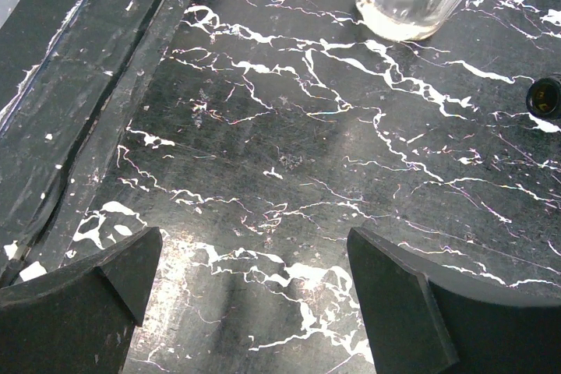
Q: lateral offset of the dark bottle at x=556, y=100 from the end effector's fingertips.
right by 18.7 cm
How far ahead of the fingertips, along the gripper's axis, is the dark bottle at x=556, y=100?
9.0 cm
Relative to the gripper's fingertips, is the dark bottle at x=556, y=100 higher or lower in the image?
higher
